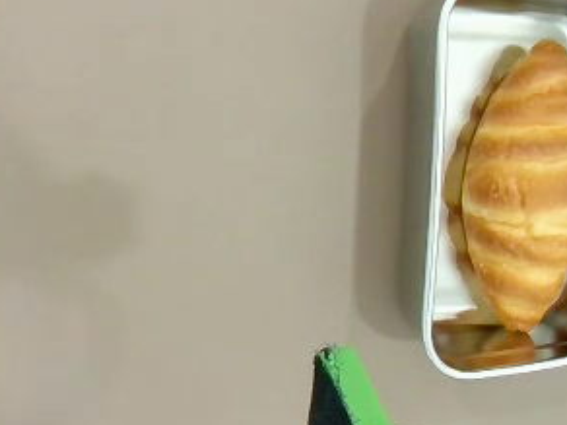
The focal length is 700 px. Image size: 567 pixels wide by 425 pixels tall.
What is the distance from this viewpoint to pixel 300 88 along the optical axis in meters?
0.336

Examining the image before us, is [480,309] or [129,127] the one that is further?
[480,309]

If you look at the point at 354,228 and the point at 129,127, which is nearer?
the point at 129,127

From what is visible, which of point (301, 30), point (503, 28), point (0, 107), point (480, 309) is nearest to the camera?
point (0, 107)

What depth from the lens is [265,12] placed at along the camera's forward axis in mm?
326

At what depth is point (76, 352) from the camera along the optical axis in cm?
33.8

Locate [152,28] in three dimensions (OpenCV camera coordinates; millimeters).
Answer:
(-59, -86, 315)

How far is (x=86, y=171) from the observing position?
12.66 inches

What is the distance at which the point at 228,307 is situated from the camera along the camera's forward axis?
1.148 ft

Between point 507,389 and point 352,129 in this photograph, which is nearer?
point 352,129

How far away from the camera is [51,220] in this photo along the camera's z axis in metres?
0.322

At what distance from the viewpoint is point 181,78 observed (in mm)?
323

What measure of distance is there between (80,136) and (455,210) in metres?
0.192

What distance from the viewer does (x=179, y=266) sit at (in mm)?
341

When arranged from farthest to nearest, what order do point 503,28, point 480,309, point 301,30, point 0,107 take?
point 480,309
point 503,28
point 301,30
point 0,107

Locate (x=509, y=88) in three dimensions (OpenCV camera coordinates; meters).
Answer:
(0.114, -0.060, 0.335)

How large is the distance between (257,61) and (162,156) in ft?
0.210

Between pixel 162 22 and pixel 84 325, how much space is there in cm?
15.3

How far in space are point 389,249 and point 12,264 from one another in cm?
19.0

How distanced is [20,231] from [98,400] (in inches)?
3.82

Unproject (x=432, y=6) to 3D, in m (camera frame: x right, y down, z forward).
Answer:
(0.077, -0.102, 0.342)

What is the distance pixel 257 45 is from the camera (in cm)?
32.8

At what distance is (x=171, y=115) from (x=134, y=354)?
0.397 ft
